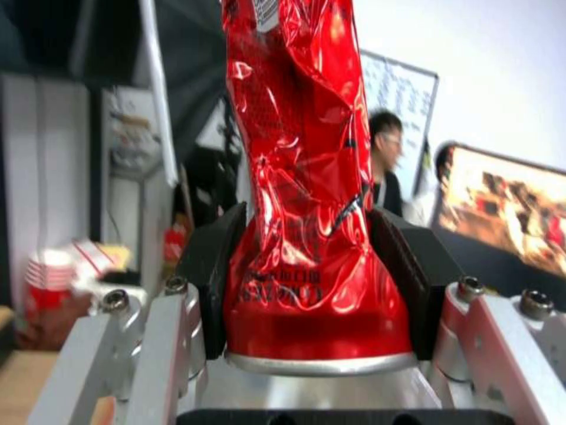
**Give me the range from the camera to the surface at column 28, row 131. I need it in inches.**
The depth is 26.7 in.

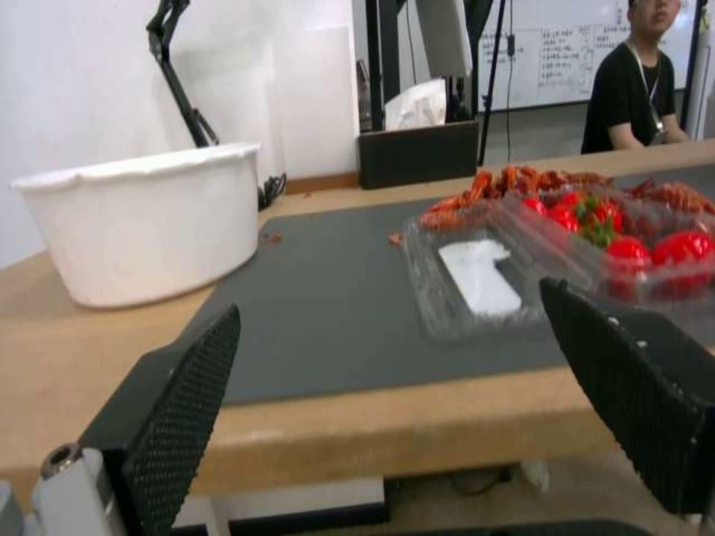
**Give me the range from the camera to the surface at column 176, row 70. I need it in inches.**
The depth is 29.0 in.

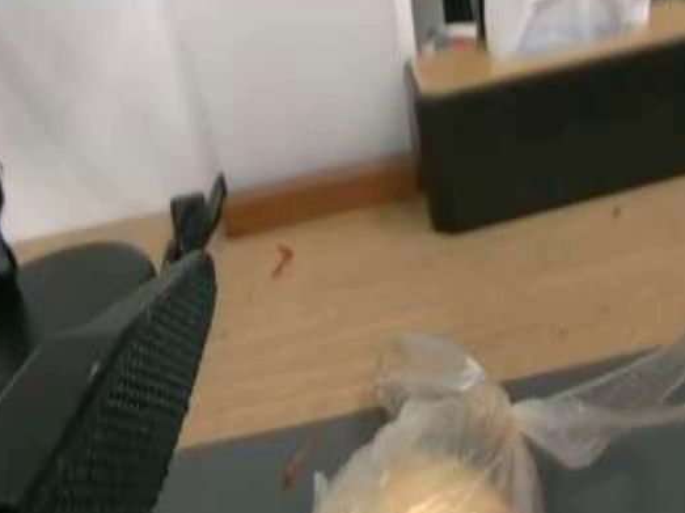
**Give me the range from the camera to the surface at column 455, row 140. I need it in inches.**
The depth is 15.2 in.

